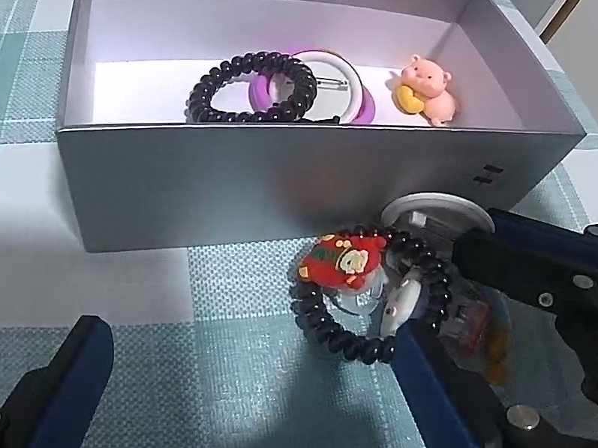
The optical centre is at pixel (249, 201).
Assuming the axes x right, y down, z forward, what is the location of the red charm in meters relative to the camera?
(0.029, 0.016, 0.146)
